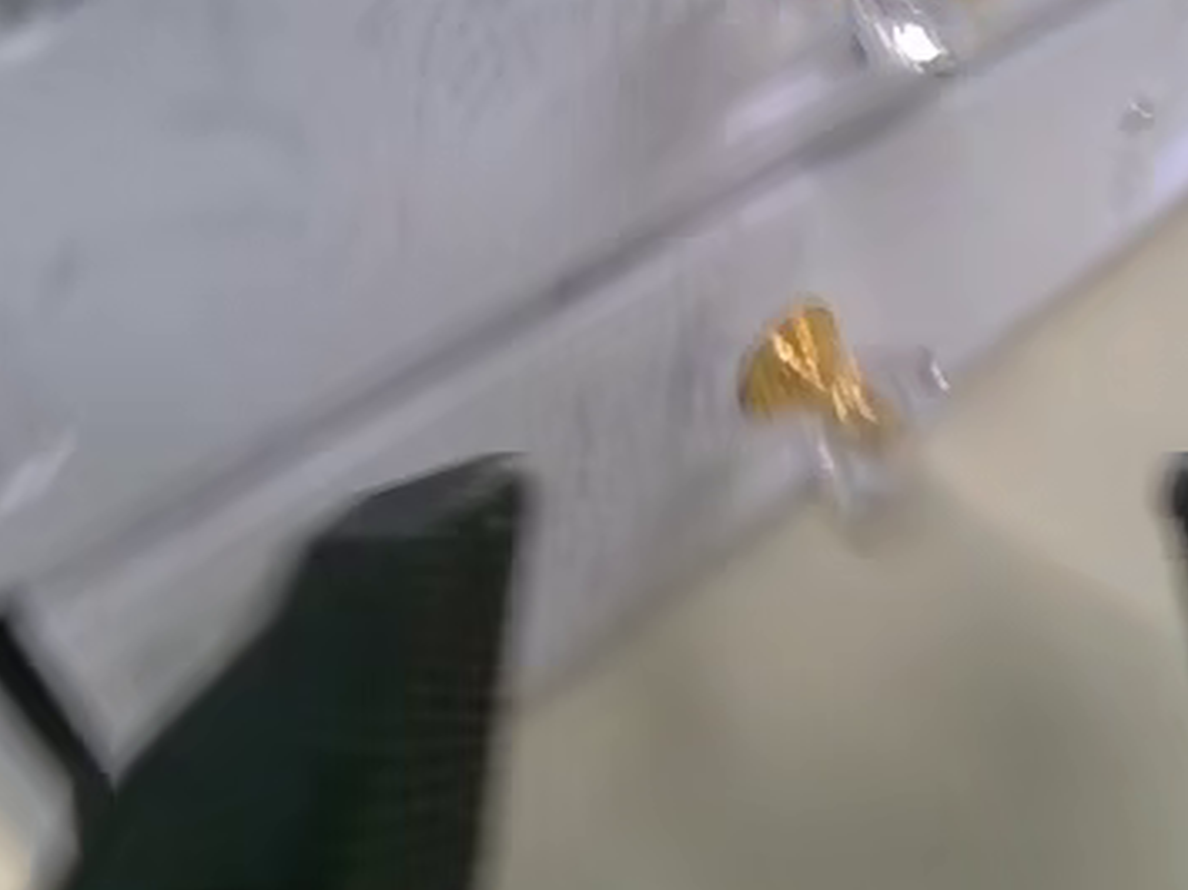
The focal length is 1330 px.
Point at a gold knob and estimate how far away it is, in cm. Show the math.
Pixel: (798, 373)
Endpoints: (773, 420), (857, 366)
Size in the image = √((857 - 773)² + (420 - 366)²) = 100 px
Real size ≈ 1.1 cm
Distance = focal length · real size / size in the image = 1330 · 1.1 / 100 = 14.6 cm
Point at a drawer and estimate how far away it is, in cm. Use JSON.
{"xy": [172, 48], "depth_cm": 7.1}
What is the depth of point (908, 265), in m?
0.15
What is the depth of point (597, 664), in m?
0.15
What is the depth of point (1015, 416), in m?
0.18
